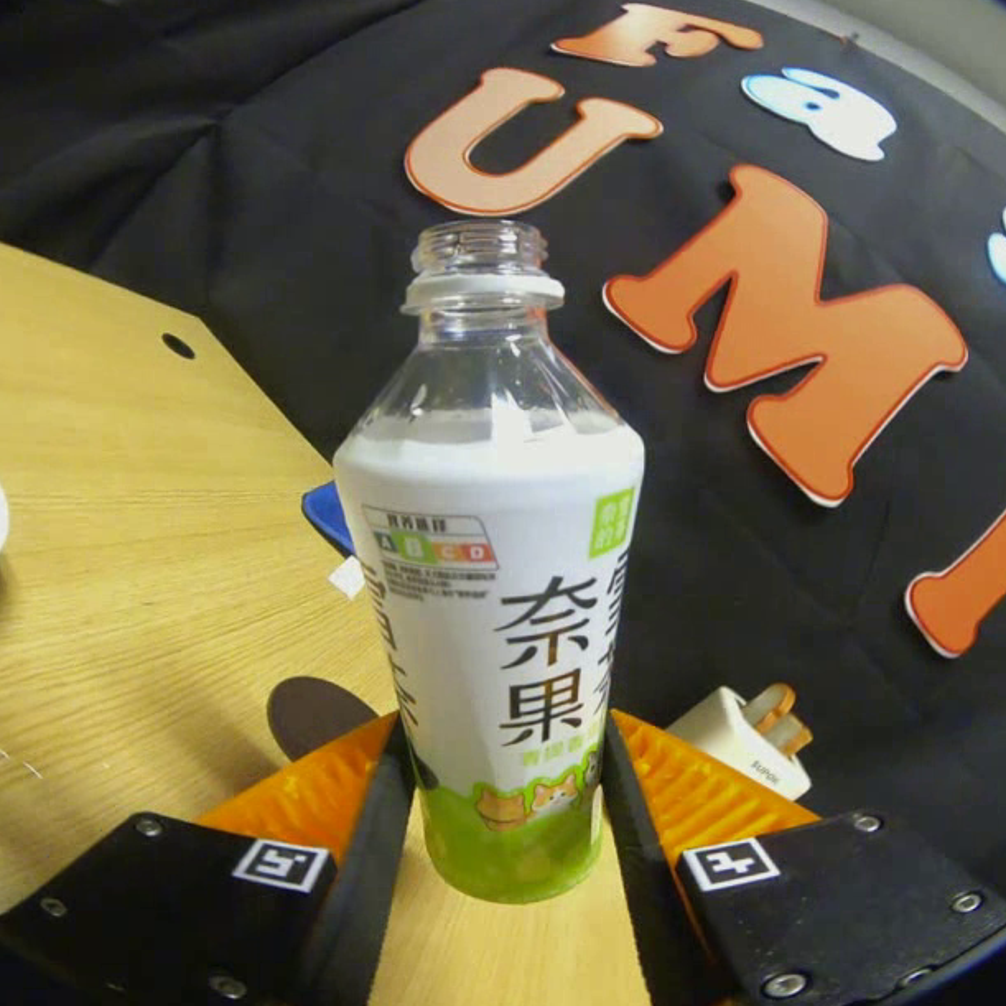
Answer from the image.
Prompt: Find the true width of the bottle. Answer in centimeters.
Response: 4.9cm, roughly.

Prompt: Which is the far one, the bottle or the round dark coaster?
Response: The farther one is the round dark coaster.

